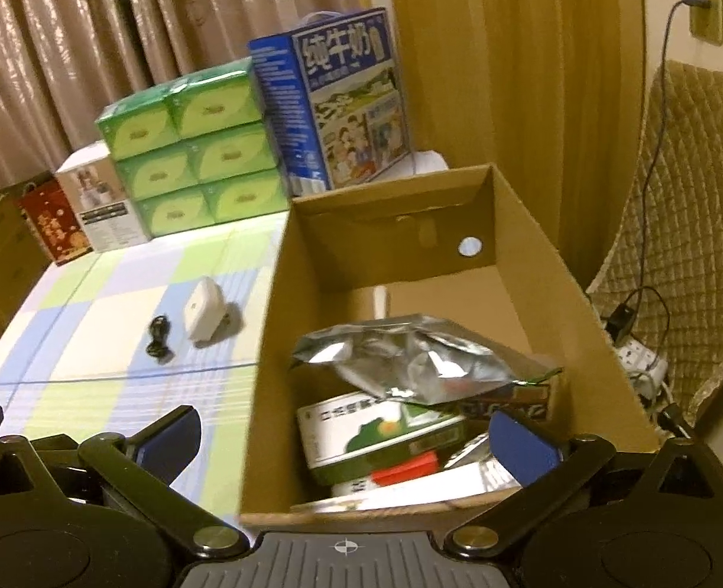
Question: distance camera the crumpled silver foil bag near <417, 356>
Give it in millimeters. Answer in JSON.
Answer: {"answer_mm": 291}

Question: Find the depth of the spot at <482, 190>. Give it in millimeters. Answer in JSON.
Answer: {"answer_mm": 435}

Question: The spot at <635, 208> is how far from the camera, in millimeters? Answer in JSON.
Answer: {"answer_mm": 727}

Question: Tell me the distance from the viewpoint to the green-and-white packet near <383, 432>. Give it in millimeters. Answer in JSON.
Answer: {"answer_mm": 297}

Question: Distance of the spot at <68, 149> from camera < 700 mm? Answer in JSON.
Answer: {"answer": false}

